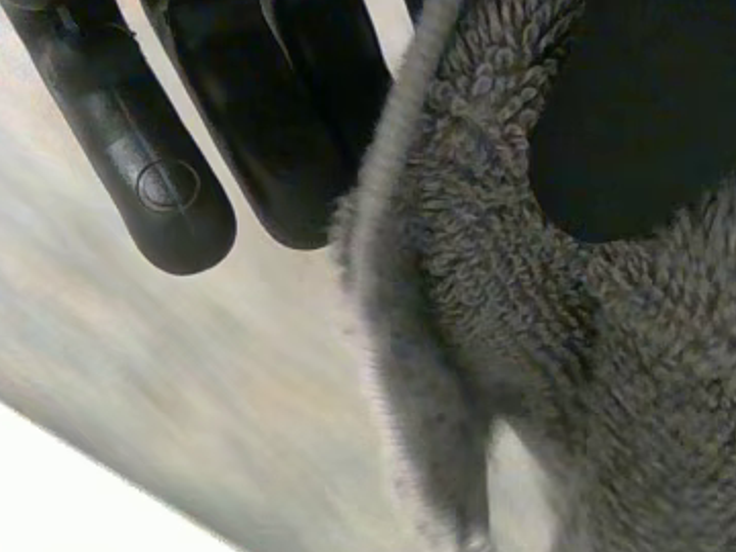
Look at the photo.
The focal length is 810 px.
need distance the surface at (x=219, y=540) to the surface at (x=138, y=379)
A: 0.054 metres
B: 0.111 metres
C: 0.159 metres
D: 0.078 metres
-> B: 0.111 metres
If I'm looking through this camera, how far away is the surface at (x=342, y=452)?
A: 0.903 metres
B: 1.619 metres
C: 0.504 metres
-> C: 0.504 metres
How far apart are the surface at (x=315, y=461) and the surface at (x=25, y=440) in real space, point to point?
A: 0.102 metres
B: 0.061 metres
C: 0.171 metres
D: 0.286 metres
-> C: 0.171 metres
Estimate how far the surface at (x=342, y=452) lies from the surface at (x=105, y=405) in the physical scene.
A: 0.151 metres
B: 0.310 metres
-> A: 0.151 metres
